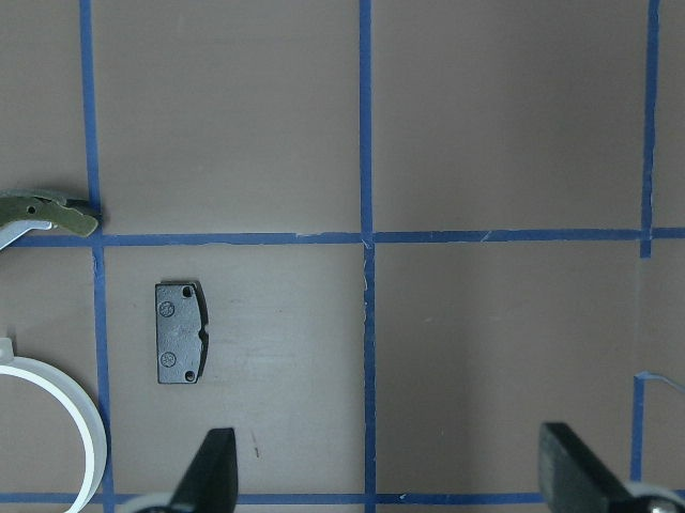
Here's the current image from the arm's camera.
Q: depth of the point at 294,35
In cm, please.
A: 42.2 centimeters
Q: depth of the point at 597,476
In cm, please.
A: 11.4 centimeters
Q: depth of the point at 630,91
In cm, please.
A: 42.2 centimeters
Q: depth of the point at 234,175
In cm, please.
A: 43.2 centimeters
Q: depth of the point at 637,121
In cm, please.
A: 42.4 centimeters
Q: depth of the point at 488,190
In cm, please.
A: 43.1 centimeters
